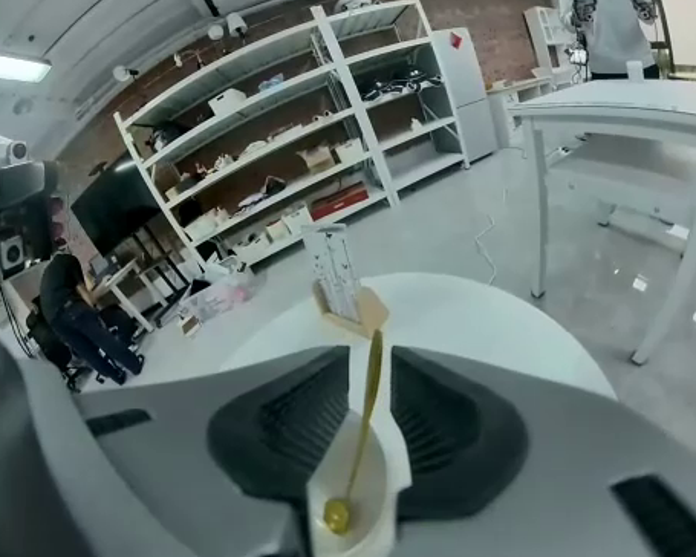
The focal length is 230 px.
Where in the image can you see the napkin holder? (335,274)
